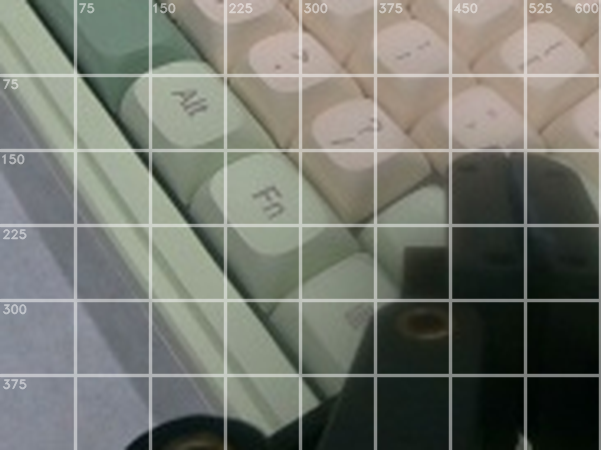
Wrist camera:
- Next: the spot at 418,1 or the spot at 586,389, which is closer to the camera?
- the spot at 586,389
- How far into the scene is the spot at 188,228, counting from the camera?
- approximately 4.7 in
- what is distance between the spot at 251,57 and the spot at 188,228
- approximately 1.2 in
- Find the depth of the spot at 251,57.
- approximately 4.9 in
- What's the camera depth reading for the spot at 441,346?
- approximately 2.7 in
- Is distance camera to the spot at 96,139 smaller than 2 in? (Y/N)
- N
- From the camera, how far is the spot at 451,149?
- approximately 4.5 in
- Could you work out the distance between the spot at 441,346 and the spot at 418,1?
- approximately 3.4 in
